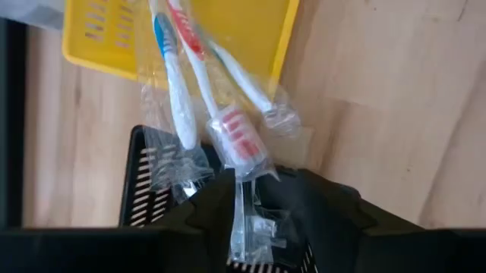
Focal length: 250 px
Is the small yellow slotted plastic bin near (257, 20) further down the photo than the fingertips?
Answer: No.
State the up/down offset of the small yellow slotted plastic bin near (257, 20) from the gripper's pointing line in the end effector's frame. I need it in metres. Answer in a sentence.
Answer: The gripper-frame vertical offset from the gripper line to the small yellow slotted plastic bin comes out to 0.077 m up.
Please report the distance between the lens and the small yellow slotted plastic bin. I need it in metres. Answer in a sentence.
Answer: The small yellow slotted plastic bin has a depth from the camera of 0.188 m.
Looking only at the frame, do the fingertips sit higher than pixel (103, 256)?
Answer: Yes.
